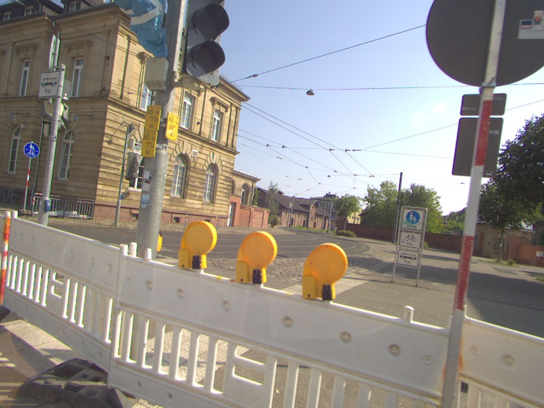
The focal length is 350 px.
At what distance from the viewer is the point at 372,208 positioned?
59.9 meters

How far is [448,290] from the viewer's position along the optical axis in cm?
1052

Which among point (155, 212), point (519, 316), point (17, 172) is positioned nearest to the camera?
point (155, 212)

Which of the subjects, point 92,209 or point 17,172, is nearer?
point 92,209

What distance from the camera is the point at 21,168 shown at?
64.0 feet

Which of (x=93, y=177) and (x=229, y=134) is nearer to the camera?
(x=93, y=177)

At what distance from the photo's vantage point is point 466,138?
3.98 metres

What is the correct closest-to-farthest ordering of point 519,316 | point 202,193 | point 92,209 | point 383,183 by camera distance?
1. point 519,316
2. point 92,209
3. point 202,193
4. point 383,183

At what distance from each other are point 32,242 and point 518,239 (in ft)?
150

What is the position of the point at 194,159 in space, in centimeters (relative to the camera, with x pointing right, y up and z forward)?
(-527, 291, 2389)

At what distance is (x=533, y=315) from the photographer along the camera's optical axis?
7.95 meters

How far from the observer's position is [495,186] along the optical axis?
163 centimetres

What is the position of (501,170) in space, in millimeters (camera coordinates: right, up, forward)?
(1057, 147, 1663)

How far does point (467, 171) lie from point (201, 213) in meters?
22.2

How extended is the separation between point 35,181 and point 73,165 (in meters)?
3.17

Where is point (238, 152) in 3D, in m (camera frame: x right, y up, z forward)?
(-2.68, 3.98, 28.21)

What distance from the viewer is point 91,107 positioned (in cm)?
1791

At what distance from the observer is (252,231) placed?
93.0ft

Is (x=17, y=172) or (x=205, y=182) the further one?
(x=205, y=182)

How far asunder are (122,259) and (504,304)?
9.60 metres

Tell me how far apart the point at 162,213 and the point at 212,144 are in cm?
2315

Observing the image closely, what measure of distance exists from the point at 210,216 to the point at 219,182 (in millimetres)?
2617

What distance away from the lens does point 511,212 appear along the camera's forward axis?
2767 cm
